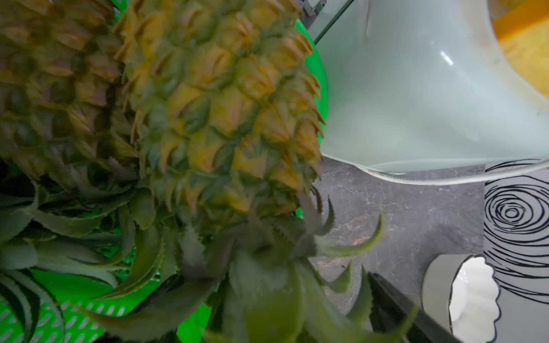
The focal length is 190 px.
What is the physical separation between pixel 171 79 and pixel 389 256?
342 mm

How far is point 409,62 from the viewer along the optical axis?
0.338 ft

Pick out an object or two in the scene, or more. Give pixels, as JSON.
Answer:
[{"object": "bumpy yellow-brown pineapple", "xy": [226, 113]}]

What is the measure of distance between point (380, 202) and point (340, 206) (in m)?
0.075

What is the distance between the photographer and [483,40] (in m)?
0.099

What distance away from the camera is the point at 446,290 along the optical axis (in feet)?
0.902

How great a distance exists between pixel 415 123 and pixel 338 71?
65mm

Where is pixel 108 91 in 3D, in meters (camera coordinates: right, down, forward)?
(-0.088, -0.041, 0.102)

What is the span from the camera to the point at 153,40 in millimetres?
70

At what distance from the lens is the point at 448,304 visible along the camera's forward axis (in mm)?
271

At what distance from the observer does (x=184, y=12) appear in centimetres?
6.5

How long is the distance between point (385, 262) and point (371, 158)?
16.6cm

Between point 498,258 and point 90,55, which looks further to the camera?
point 498,258

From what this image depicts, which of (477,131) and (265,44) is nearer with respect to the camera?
(265,44)

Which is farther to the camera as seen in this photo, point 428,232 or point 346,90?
point 428,232

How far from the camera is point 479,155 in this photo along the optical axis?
6.54 inches

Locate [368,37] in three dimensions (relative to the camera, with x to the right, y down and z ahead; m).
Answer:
(0.057, -0.076, 0.113)

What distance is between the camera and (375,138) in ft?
0.562
